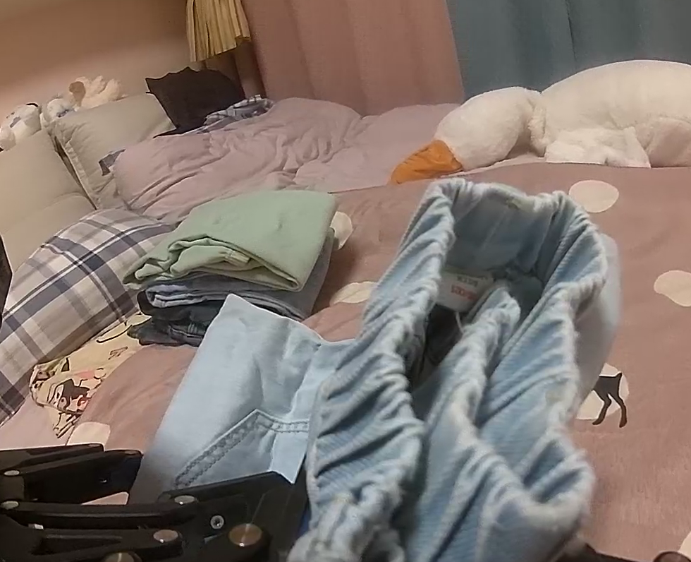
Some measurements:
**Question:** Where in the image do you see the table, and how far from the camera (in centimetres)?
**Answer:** No table in view, so I can't say.

**Question:** Which one's nearer, point (x=213, y=363) or the bunched waistband at (x=469, y=413)? Reply in plain English.
**Answer:** Of point (x=213, y=363) and the bunched waistband at (x=469, y=413), the shallower in depth is the bunched waistband at (x=469, y=413).

**Question:** How far from the camera would you say point (x=538, y=251) is, in centimetres? Reply in plain English.
**Answer:** The scene depth at point (x=538, y=251) is 9.2 cm.

**Question:** i need the depth for the plaid pillow
Give it in centimetres. Reply in plain English.
**Answer:** Seen from the camera, the plaid pillow lies at a depth of 65.1 cm.

